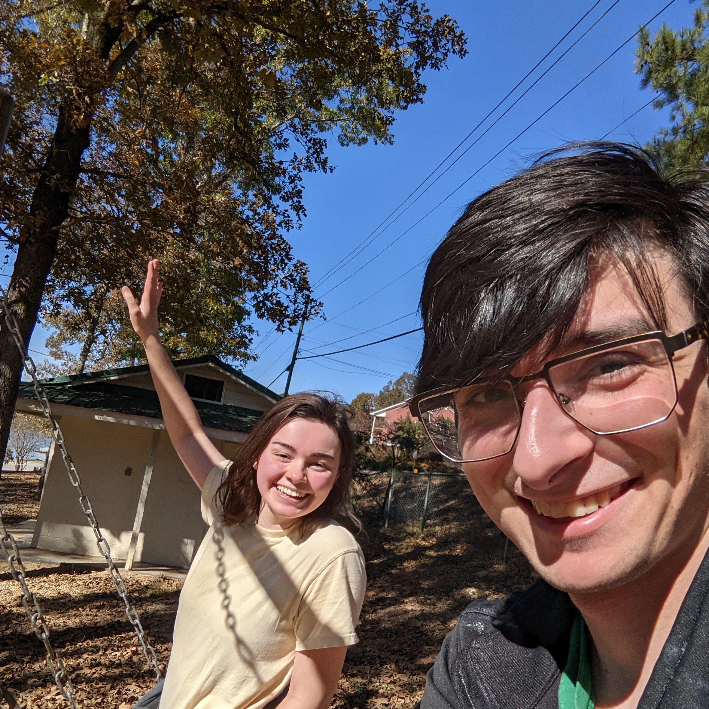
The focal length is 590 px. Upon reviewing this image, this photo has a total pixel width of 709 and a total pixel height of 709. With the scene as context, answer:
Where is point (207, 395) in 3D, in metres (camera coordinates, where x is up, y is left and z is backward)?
(-0.84, 3.00, -12.01)

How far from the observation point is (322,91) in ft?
21.7

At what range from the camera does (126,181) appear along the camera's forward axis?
6.98m

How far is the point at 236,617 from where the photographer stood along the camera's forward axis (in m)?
1.56

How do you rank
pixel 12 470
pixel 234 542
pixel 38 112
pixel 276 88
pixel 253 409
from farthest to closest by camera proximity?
pixel 12 470
pixel 253 409
pixel 38 112
pixel 276 88
pixel 234 542

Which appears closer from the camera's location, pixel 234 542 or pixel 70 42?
pixel 234 542

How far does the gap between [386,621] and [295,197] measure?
238 inches

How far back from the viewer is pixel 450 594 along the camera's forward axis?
29.8 ft

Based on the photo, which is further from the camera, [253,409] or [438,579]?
[253,409]

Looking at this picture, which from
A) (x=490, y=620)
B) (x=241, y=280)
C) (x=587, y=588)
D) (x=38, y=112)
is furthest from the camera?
(x=241, y=280)

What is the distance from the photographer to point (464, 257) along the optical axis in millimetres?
870

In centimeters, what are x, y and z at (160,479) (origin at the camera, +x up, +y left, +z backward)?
(-234, 362, -1095)

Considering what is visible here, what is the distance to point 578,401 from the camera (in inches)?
29.8

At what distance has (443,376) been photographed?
0.89 m

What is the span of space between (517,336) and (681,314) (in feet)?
0.64

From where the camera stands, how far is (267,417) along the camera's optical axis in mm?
1882

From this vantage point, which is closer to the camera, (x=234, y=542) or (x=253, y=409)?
(x=234, y=542)

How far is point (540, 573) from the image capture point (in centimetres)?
77

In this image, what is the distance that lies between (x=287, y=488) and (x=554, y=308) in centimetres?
108

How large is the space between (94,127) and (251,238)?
86.8 inches

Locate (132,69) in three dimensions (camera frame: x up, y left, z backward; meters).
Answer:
(3.06, 2.40, -6.56)

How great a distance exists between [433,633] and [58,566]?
617 cm

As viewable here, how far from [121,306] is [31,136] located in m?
6.45
